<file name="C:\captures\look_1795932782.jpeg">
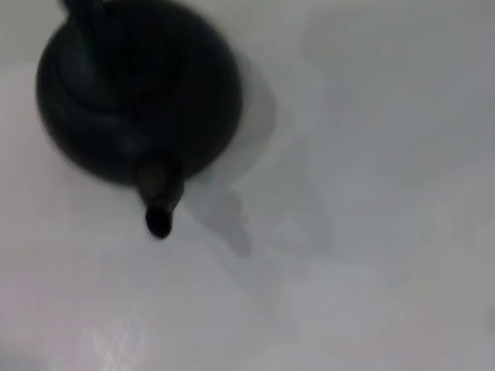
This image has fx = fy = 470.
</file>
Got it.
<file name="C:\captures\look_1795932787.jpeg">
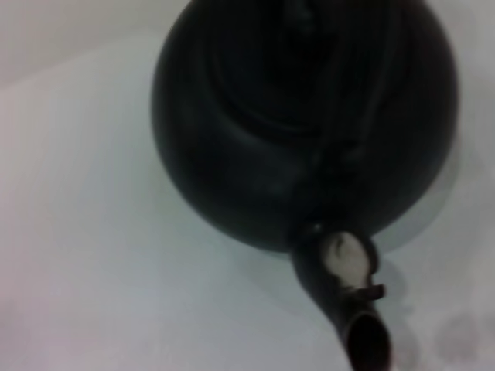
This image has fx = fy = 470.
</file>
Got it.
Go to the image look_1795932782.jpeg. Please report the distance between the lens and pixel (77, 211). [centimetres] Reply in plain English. Seen from the camera, pixel (77, 211) lies at a depth of 33 centimeters.
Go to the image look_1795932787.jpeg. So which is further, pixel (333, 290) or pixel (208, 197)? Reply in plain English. Comparing pixel (208, 197) and pixel (333, 290), the more distant object is pixel (208, 197).
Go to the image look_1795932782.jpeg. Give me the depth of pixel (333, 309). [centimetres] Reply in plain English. From where the picture was taken, pixel (333, 309) is about 29 centimeters away.
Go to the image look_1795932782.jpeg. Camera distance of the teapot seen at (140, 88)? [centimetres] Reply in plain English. The camera's distance to the teapot seen at (140, 88) comes out to 25 centimeters.
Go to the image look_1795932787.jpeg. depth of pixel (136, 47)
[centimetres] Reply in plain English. The camera sees pixel (136, 47) at a depth of 27 centimeters.
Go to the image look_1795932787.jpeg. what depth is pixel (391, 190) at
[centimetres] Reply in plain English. The estimated depth of pixel (391, 190) from the camera is 17 centimeters.
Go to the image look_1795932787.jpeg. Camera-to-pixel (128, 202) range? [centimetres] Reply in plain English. Seen from the camera, pixel (128, 202) lies at a depth of 24 centimeters.
